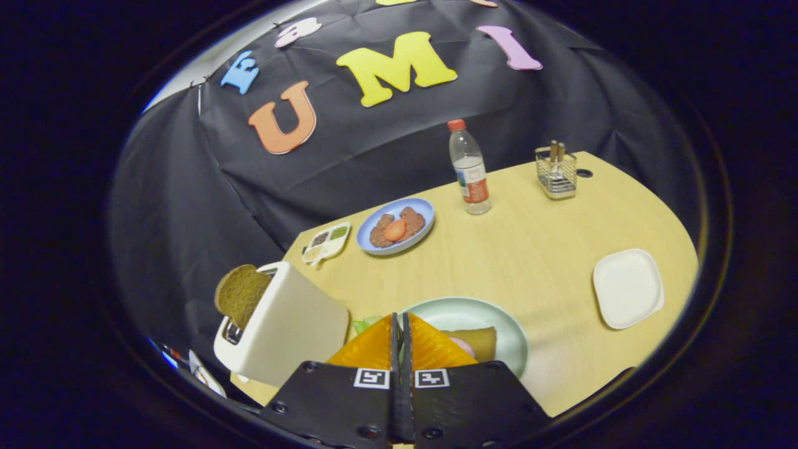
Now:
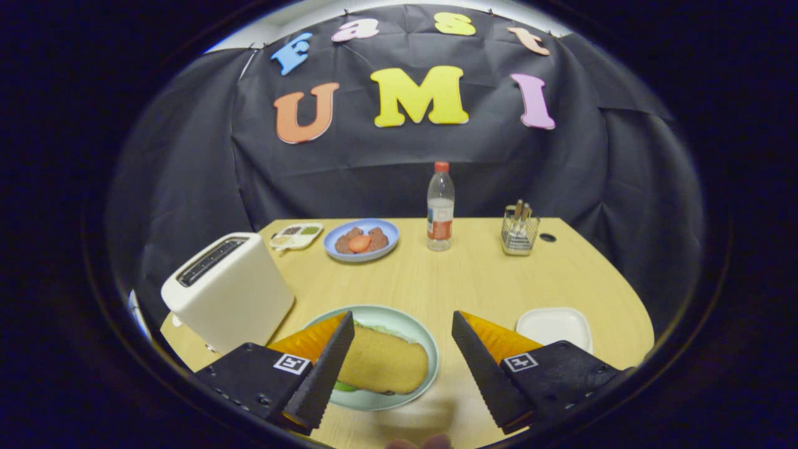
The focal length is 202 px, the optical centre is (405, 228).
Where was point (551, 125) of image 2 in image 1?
[538, 65]
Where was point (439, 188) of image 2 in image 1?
[462, 147]
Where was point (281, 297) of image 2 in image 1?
[334, 316]
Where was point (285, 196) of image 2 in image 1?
[301, 206]
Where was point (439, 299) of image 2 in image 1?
[502, 268]
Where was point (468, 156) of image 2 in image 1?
[473, 109]
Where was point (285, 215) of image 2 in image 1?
[309, 225]
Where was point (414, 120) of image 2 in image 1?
[401, 89]
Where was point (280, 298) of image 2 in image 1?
[333, 317]
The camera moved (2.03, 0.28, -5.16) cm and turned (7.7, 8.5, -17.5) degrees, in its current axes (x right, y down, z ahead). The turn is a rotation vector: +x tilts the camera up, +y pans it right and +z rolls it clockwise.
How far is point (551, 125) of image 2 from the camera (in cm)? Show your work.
Same point in image 1: (538, 65)
Lens distortion: too large to triangulate
Depth ≈ 56.2 cm
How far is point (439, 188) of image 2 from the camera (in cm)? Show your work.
Same point in image 1: (462, 147)
Lens distortion: too large to triangulate
Depth ≈ 43.3 cm
